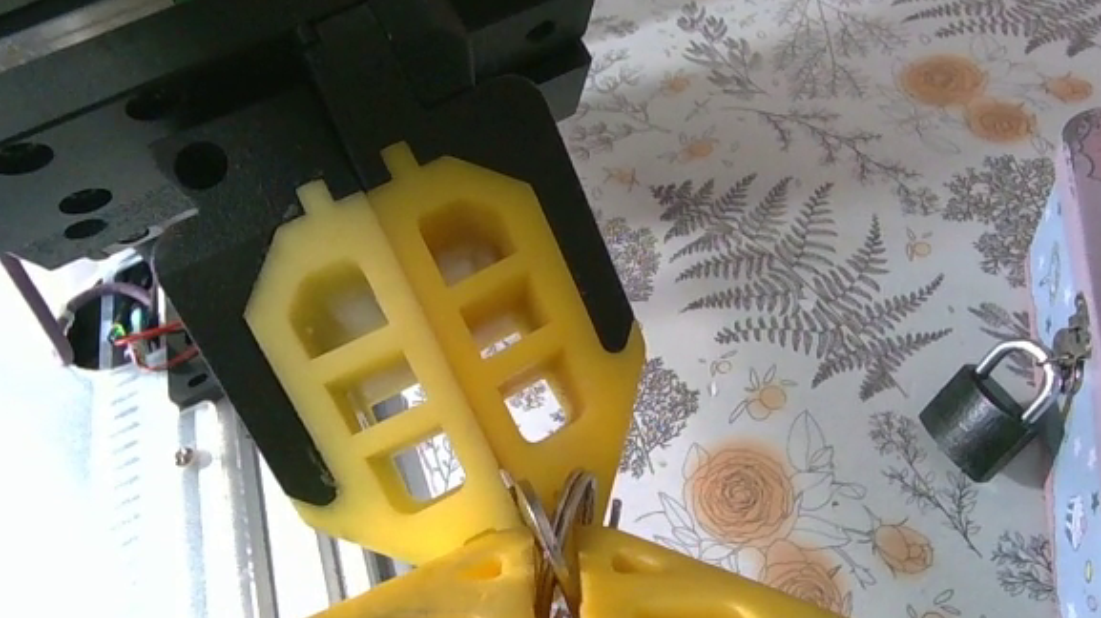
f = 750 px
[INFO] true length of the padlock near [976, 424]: 48 mm
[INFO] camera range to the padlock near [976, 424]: 255 mm
